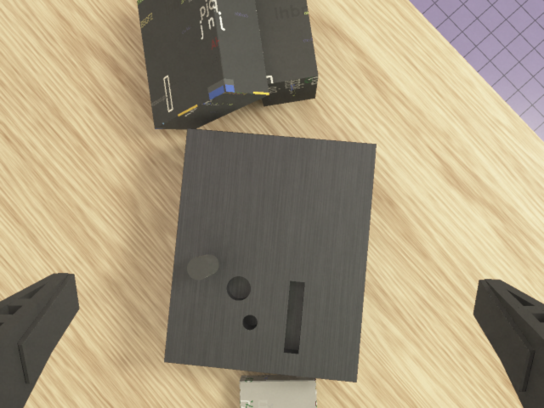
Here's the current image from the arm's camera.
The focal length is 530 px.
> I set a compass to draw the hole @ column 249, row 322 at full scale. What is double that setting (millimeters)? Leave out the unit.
12
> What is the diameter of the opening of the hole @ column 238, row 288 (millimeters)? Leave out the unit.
20
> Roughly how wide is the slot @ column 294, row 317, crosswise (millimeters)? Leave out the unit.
12
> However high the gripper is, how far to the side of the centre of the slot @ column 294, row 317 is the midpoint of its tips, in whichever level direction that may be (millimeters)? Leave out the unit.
54
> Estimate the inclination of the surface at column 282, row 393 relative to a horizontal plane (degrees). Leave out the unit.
0
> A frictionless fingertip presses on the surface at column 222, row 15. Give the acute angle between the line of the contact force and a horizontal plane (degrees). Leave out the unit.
47
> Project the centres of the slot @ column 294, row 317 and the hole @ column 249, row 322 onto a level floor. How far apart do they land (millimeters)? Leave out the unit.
36
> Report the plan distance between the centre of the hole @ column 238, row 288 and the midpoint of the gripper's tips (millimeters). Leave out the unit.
52
